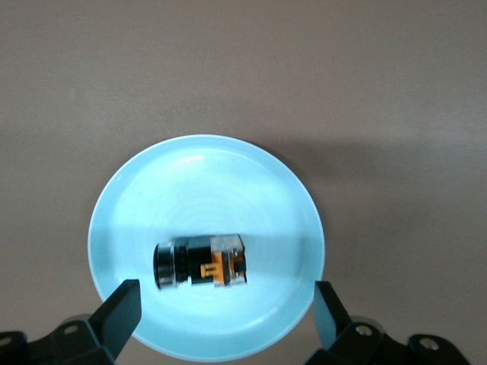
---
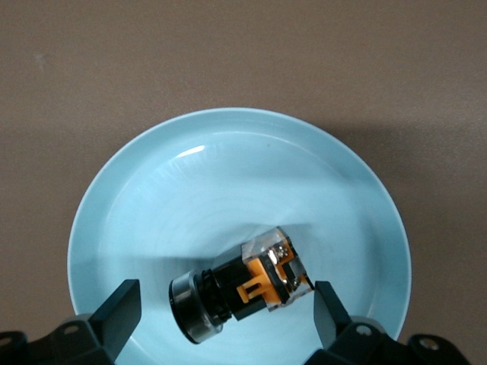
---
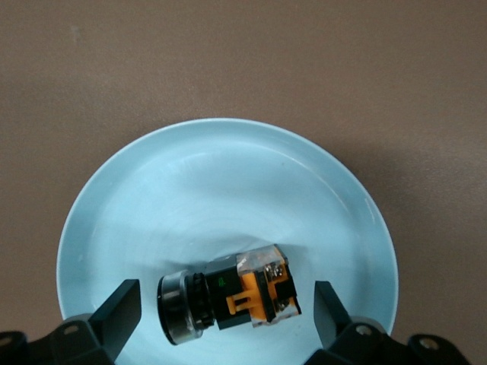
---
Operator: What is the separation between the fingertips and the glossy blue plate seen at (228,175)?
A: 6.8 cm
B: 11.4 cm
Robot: A
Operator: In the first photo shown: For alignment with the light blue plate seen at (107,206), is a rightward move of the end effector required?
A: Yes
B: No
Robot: B
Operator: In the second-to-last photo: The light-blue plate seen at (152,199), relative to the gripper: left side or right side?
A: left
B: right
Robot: A
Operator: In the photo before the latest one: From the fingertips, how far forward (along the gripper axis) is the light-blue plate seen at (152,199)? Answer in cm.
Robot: 0.8 cm.
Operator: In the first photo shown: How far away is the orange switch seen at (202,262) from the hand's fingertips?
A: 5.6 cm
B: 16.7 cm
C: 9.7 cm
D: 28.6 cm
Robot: A
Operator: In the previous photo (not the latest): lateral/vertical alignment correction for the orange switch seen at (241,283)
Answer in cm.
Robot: Right by 0.8 cm, up by 1.5 cm.
